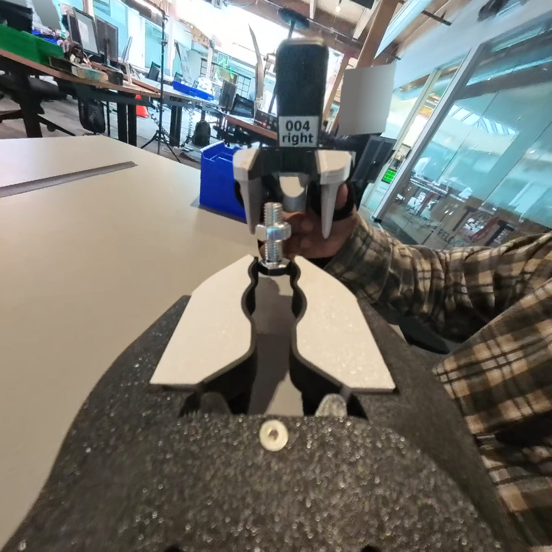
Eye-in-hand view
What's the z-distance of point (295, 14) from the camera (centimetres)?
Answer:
About 272.4cm
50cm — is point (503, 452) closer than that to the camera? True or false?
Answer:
True
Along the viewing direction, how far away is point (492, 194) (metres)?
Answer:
About 2.394m
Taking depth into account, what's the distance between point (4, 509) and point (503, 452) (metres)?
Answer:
About 0.377m
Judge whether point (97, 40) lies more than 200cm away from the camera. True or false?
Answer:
True
